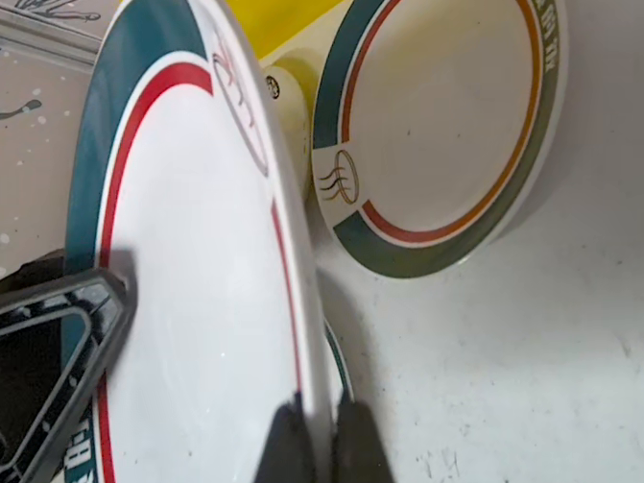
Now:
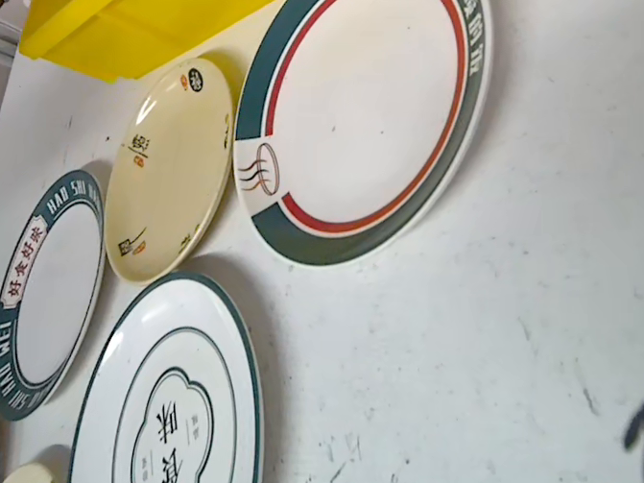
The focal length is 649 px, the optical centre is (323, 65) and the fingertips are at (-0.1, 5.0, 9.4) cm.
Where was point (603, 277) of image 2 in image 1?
out of view
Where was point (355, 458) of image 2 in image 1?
[453, 475]
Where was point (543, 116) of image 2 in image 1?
[630, 113]
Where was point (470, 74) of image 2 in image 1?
[546, 71]
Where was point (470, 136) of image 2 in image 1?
[550, 138]
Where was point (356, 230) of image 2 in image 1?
[440, 240]
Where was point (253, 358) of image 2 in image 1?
[345, 372]
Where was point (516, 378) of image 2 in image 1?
[618, 399]
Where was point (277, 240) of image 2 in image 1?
[361, 252]
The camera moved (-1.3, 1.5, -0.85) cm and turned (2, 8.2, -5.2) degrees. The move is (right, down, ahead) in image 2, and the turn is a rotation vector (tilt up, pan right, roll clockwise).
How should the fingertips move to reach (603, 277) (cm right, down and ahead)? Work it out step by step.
Match in image 1: out of view, so can't triangulate
Depth by eye ≈ 23.4 cm
Right of the camera ≈ 10.1 cm
Down from the camera ≈ 7.2 cm
Offset = (right, down, depth) - fingertips = (10.1, 7.2, 23.4) - (-0.1, 5.0, 9.4) = (10.2, 2.2, 14.0) cm
Between the fingers? no
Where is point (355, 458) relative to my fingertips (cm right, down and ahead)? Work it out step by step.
Match in image 1: (453, 475)
Lens distortion: small
With the camera's turn undone = (453, 475) rotated by (-2, -8.2, 5.2) degrees = (322, 507)
Shift in y = 507 - 458 = 49 px
Pixels from centre = 507 - 65 = 442 px
Depth = (focal length · move down - pixels from centre · move ahead) / shift = (649 · 1.5 - 442 · (-0.85)) / 49 = (973.5 - (-375.7)) / 49 = 1349.2 / 49 = 27.5 cm
Right of the camera ≈ 1.4 cm
Down from the camera ≈ 15.6 cm
Offset = (right, down, depth) - fingertips = (1.4, 15.6, 27.5) - (-0.1, 5.0, 9.4) = (1.5, 10.6, 18.1) cm
Between the fingers? no
